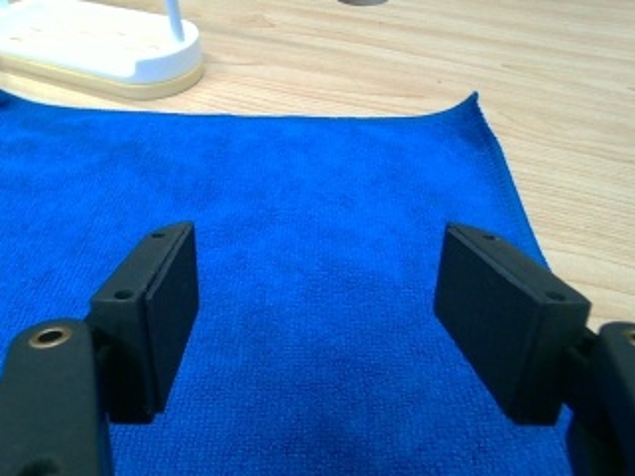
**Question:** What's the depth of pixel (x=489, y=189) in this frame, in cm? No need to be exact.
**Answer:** 21 cm, roughly.

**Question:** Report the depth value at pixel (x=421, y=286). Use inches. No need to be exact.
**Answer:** It's roughly 7 in from the lens.

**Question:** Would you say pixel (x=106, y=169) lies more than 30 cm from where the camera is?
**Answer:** no

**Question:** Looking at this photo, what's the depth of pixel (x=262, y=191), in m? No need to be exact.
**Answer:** Roughly 0.21 m from the viewpoint.

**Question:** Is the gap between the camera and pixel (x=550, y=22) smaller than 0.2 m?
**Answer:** no

